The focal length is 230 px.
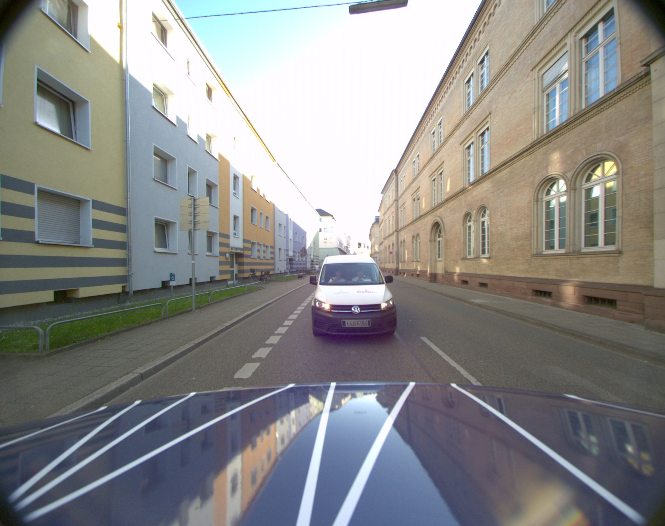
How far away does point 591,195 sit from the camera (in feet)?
23.4

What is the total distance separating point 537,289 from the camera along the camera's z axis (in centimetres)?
847

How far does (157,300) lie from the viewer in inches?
367

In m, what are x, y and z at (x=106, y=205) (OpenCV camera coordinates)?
(-6.98, -1.86, 7.18)

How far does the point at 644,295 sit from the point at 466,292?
7.33m

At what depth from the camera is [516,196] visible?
9645 millimetres

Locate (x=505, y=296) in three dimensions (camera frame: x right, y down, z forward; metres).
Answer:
(7.44, 1.33, 10.11)

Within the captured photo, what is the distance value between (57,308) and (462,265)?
17043mm

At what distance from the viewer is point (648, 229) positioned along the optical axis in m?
5.43

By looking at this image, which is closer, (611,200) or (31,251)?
(31,251)

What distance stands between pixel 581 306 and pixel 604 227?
2.33 meters

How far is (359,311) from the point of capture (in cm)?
433

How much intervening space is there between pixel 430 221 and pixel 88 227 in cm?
1997

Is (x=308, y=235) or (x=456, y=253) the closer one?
(x=456, y=253)

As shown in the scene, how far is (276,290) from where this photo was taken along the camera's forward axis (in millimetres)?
14129

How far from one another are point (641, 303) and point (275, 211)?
2395cm

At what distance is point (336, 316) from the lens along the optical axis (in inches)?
170

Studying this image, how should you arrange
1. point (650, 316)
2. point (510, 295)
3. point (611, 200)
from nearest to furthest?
point (650, 316)
point (611, 200)
point (510, 295)

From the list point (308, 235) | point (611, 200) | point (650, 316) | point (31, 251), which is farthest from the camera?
point (308, 235)

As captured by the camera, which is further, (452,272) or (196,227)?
(452,272)

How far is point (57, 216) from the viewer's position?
612cm

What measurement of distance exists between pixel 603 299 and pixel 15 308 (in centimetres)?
1430

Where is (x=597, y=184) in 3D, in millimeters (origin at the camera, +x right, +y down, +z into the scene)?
(7563, -2309, 6697)
